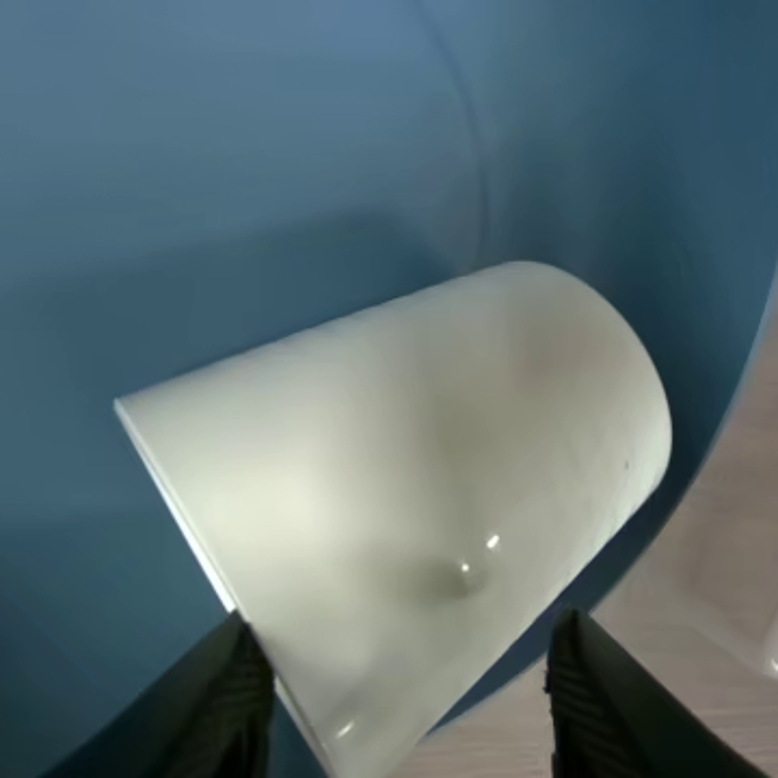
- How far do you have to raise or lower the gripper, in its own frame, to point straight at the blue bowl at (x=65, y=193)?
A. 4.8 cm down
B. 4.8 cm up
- B.
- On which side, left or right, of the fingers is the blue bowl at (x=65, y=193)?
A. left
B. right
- A.
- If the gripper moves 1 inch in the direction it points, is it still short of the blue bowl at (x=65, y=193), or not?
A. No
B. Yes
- B.
